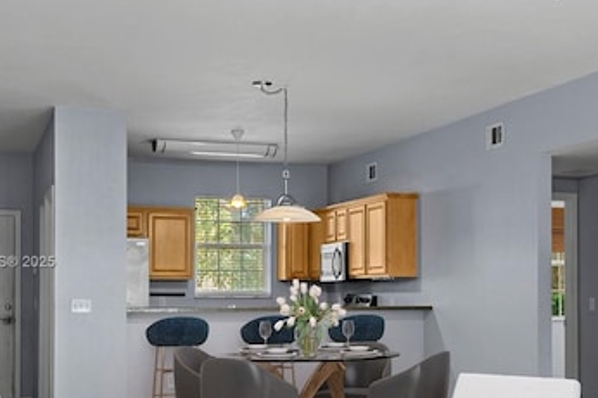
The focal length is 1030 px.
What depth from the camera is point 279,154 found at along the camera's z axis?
431 inches

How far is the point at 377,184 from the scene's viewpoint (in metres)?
10.4

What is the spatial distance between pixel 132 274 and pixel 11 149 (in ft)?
5.73

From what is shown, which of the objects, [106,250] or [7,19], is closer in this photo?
[7,19]

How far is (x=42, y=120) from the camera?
351 inches

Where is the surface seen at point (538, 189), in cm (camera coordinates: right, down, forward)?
(175, -7, 742)

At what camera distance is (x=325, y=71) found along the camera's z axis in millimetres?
6833

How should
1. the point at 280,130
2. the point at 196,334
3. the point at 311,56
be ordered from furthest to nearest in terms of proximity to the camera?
1. the point at 280,130
2. the point at 196,334
3. the point at 311,56

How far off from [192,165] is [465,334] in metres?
4.41

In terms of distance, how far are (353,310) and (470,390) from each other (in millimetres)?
3809

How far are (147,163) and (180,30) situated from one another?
228 inches

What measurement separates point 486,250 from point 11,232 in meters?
5.49

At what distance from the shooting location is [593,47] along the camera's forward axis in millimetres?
6003

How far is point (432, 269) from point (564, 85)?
8.30ft

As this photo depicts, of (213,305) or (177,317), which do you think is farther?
(213,305)

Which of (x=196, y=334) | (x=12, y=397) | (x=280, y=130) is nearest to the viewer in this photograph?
(x=196, y=334)

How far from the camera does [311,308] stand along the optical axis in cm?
655

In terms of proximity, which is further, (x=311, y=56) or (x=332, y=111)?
(x=332, y=111)

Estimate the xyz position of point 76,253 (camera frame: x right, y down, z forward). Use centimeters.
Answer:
(-175, 44, 829)

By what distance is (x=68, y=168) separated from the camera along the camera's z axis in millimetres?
8294

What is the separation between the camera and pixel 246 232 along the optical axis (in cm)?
1199

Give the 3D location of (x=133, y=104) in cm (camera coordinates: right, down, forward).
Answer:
(-127, -72, 814)

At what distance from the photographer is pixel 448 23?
556 cm
